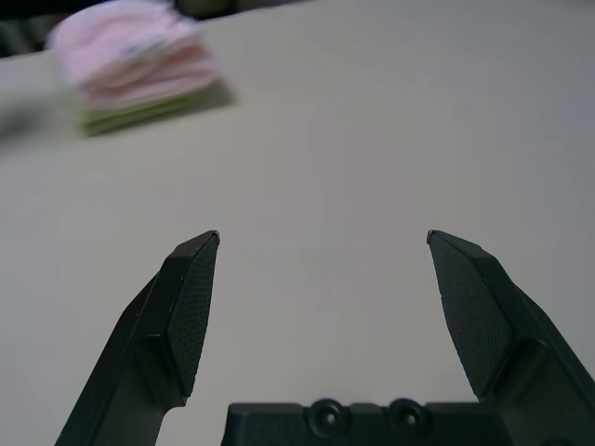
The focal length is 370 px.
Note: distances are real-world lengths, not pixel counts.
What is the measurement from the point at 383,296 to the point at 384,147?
16.1 cm

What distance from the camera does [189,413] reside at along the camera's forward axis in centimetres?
22.4

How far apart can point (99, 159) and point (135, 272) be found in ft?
0.517

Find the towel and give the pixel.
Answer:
(139, 61)

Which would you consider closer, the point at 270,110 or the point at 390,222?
the point at 390,222

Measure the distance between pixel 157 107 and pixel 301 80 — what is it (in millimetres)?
178

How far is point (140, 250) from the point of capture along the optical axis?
31.1 cm

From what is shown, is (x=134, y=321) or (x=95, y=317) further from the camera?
(x=95, y=317)

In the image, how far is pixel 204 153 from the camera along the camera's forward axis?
38.1 cm

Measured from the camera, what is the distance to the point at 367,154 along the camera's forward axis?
354 millimetres

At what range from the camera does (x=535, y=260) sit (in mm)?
261

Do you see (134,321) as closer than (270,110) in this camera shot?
Yes

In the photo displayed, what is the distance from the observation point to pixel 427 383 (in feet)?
0.739

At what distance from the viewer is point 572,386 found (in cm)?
6.5

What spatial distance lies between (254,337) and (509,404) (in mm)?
190

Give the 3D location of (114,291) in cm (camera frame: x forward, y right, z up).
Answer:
(28.8, -14.0, -5.4)

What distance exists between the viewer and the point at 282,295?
27.1cm

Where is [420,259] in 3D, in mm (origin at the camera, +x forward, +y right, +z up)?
(276, 97, -28)
